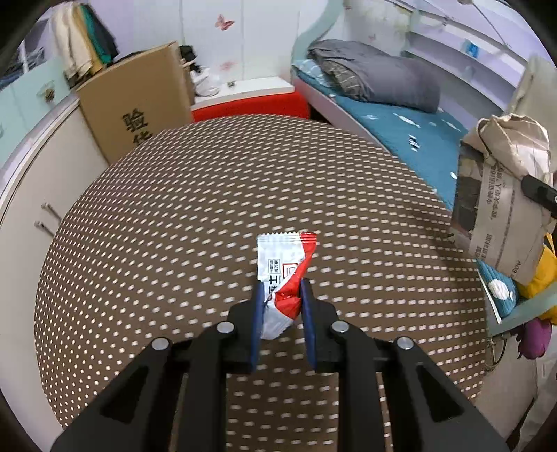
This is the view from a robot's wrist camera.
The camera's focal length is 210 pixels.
farther from lens, point x=301, y=173 or point x=234, y=54:
point x=234, y=54
greater camera distance (point x=380, y=240, point x=261, y=282):
point x=380, y=240
Euclidean point x=380, y=240–point x=319, y=287:
7.6 cm
lens-to-point x=417, y=286 distance:
16.0 cm
